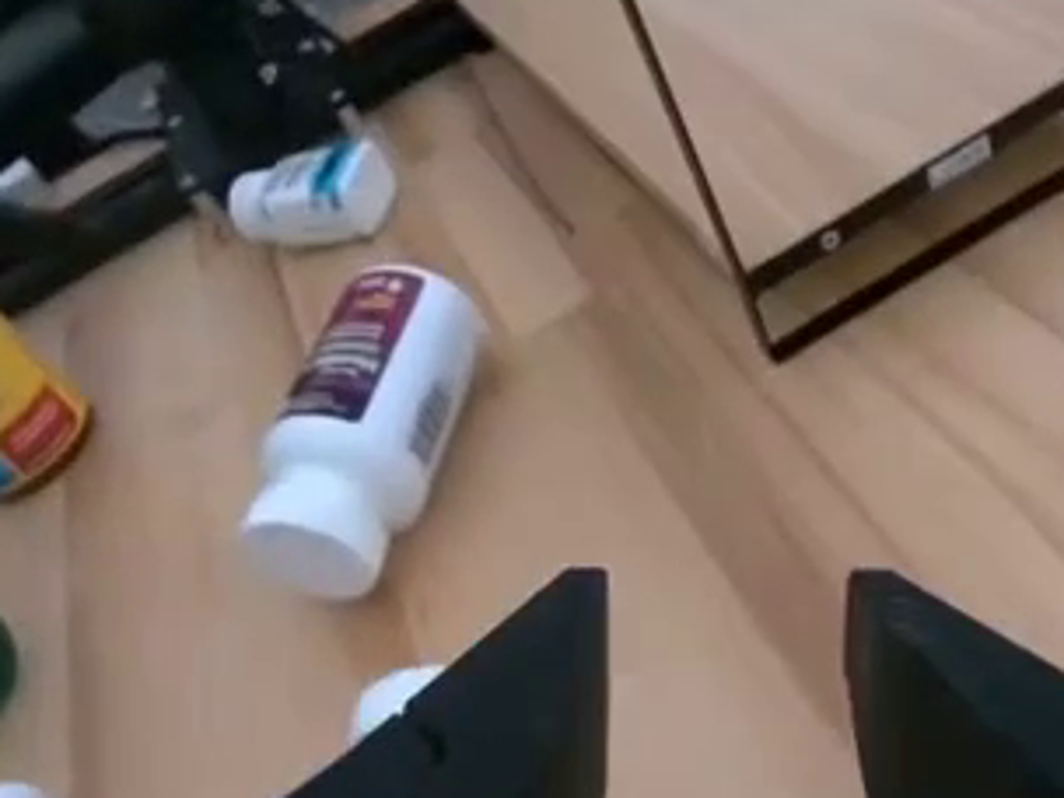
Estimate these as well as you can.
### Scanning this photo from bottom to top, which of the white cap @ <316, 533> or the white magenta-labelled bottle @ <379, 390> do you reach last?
the white magenta-labelled bottle

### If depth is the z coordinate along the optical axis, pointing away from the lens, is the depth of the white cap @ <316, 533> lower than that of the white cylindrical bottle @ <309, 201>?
yes

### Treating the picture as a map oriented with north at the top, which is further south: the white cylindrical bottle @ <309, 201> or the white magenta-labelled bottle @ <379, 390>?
the white magenta-labelled bottle

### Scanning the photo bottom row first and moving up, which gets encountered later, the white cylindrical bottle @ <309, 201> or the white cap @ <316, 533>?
the white cylindrical bottle

